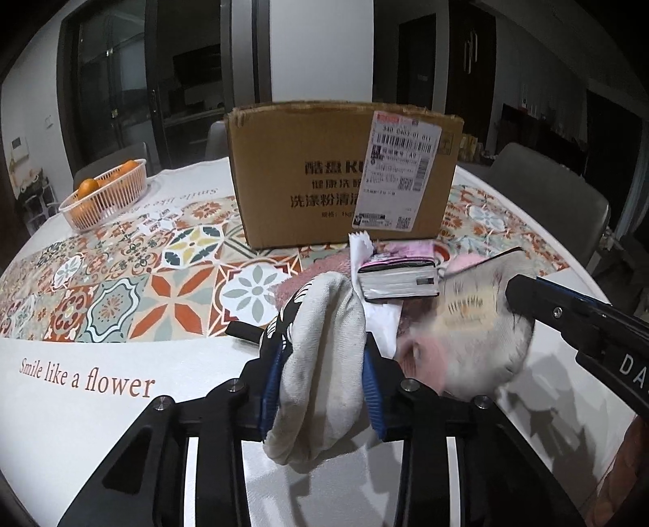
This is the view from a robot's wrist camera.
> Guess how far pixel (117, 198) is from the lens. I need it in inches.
14.5 inches
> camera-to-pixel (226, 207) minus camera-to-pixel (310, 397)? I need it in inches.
10.1 inches
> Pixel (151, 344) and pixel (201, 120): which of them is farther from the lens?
pixel (201, 120)
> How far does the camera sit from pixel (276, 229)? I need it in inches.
10.0 inches
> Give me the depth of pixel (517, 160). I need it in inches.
16.7 inches
